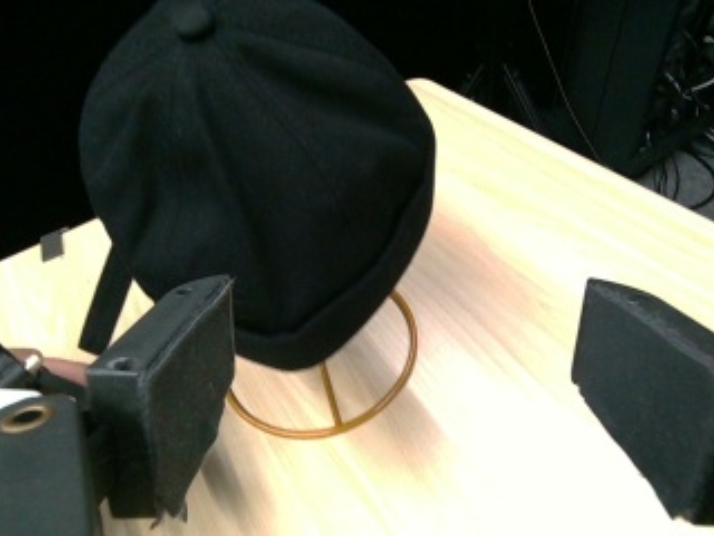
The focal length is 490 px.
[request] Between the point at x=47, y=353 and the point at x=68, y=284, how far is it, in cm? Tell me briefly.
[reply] About 8.5 cm apart.
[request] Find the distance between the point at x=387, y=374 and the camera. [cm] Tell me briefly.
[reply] Around 36.1 cm.
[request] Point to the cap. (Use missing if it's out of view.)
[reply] x=266, y=157
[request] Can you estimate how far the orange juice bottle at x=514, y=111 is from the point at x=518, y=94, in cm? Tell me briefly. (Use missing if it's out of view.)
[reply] missing
